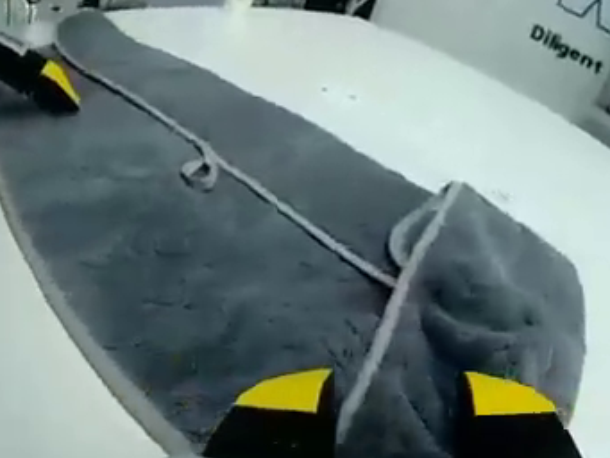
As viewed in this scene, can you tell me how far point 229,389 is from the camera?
0.136 m

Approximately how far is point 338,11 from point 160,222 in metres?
2.704

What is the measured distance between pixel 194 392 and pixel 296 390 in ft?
0.180

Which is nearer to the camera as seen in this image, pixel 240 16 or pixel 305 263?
pixel 305 263

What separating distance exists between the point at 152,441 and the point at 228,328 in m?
0.060

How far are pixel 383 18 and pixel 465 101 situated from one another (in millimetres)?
2331

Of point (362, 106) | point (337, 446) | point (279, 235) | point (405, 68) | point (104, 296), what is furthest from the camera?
point (405, 68)

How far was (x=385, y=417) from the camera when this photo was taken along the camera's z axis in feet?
0.440

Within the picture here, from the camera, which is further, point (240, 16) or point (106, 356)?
point (240, 16)

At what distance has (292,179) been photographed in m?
0.252

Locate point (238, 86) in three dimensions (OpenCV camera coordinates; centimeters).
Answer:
(-7.3, -14.5, 37.4)

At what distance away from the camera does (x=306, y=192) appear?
245mm

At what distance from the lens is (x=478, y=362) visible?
140mm

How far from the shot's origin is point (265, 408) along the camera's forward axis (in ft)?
0.300

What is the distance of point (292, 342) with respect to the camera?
0.522ft

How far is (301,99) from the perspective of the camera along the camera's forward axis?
0.381 meters

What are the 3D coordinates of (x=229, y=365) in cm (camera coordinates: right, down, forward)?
(-3.2, 5.5, 14.5)

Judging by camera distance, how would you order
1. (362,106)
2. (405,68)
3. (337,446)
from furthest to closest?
(405,68), (362,106), (337,446)

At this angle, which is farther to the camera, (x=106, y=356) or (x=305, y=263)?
(x=305, y=263)

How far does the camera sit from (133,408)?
126mm

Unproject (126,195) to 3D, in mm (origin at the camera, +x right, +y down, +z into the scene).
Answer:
(-109, -18, 211)

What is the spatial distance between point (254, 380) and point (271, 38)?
22.10 inches

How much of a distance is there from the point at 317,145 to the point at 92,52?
11.88 inches
